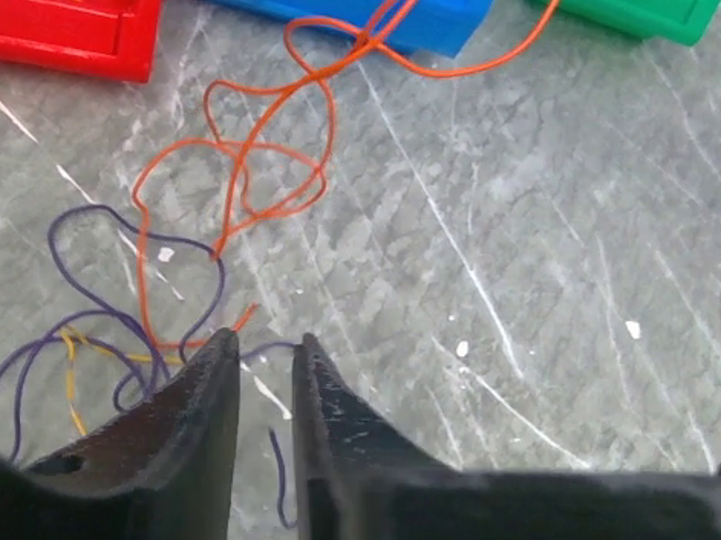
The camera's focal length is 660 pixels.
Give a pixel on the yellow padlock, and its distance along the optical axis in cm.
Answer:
No yellow padlock in view, so I can't say.
How far away does point x=132, y=273 sit from the point where this was shot, in cm?
Answer:
Around 26.7 cm
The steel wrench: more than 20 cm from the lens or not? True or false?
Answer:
I can't answer that: there isn't a steel wrench in the photo.
Does the green bin lie beyond 50 cm of the camera? True or false?
Answer:
False
